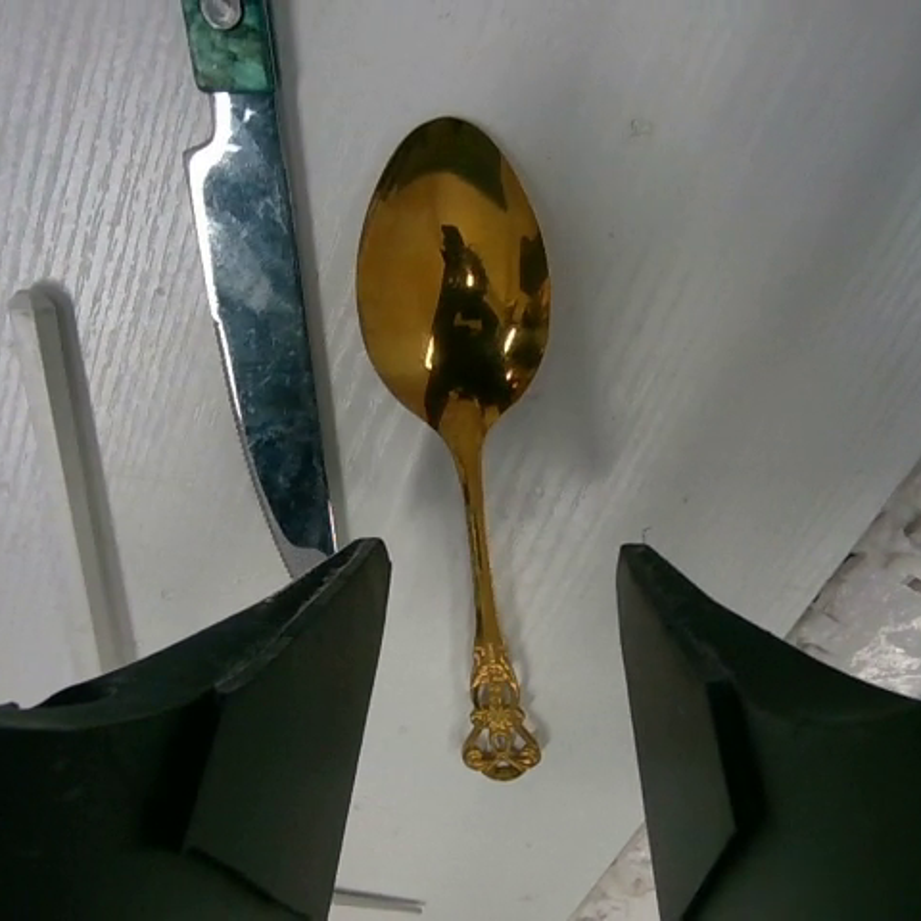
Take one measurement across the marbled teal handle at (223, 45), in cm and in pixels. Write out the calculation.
Real size ≈ 1.4 cm
Opposite edges: (190, 48), (272, 42)
Size in pixels = √((272 - 190)² + (48 - 42)²) = 82 px
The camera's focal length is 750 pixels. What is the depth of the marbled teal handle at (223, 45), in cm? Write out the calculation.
Depth = focal length · real size / size in pixels = 750 · 1.4 / 82 = 12.8 cm
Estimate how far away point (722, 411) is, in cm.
16.2
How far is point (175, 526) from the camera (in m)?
0.165
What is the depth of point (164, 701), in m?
0.069
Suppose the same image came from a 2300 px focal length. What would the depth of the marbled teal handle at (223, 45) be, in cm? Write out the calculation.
Depth = focal length · real size / size in pixels = 2300 · 1.4 / 82 = 39.3 cm
